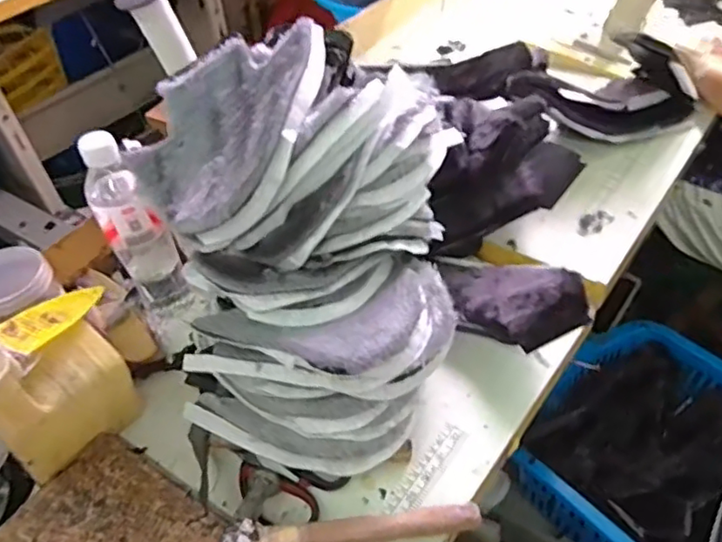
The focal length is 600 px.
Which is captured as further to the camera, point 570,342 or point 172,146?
point 570,342

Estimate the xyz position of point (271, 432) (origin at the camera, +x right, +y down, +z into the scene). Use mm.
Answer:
(-81, 148, 538)

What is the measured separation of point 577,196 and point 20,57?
6.079 feet

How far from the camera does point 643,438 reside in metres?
0.94

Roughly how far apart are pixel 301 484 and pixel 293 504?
0.068ft

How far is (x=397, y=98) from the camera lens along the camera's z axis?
0.57 meters

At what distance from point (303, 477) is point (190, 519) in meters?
0.10

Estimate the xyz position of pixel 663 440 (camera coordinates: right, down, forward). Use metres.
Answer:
(0.481, 0.271, 0.944)

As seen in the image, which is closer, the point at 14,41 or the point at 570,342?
the point at 570,342

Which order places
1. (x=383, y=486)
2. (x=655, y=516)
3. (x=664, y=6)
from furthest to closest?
1. (x=664, y=6)
2. (x=655, y=516)
3. (x=383, y=486)

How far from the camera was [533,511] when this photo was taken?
3.108ft

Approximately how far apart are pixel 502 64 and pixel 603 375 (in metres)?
0.52

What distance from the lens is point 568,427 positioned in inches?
35.47

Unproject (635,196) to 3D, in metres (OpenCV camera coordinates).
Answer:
(0.342, -0.091, 0.764)

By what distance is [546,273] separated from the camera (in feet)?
2.03

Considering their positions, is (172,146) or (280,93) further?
(172,146)

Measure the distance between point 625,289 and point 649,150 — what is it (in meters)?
0.79

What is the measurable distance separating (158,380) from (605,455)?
0.68 m

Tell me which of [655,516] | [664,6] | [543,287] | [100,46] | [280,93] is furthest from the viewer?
[100,46]

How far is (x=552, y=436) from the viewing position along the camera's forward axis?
0.90m

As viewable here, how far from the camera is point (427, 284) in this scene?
590mm

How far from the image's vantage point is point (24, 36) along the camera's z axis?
196.2 cm

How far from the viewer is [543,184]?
0.67 m
